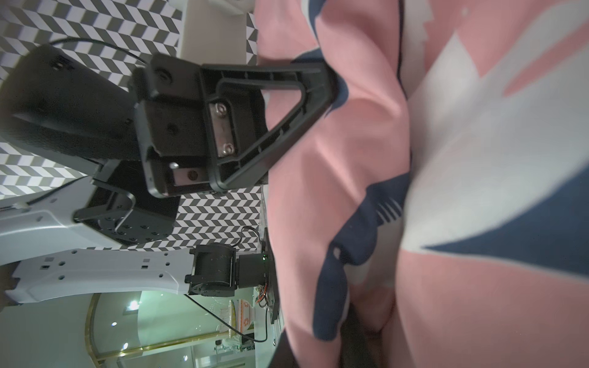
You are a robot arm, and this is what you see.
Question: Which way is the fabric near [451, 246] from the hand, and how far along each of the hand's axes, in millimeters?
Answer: right 38 millimetres, up 48 millimetres and back 17 millimetres

